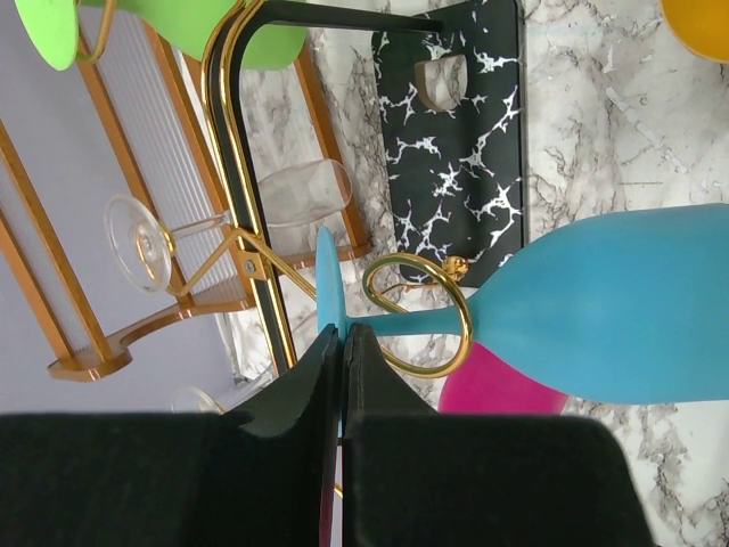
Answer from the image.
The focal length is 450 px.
> How far away does the spot at (122, 64) sit from the point where this was shot, in inches?
Approximately 19 inches.
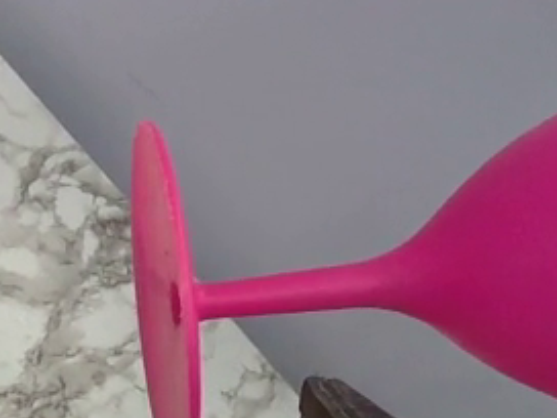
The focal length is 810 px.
> How far away does the spot at (388, 130) sit from the point where this was shot, in inches?
Approximately 30 inches.
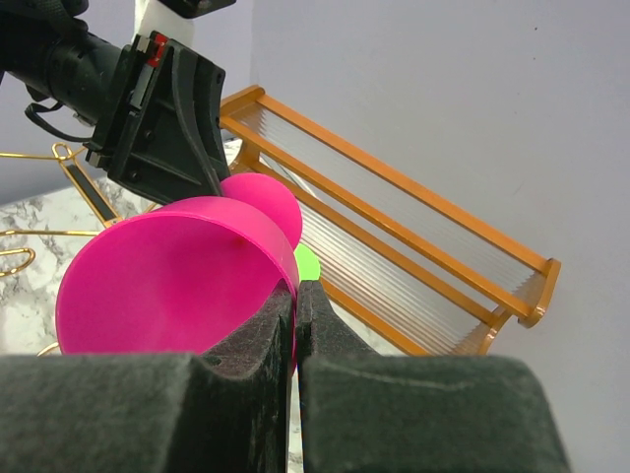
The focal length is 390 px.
> How far away does the spot at (39, 281) sit from the point where this was shot, in inches?
Approximately 26 inches.
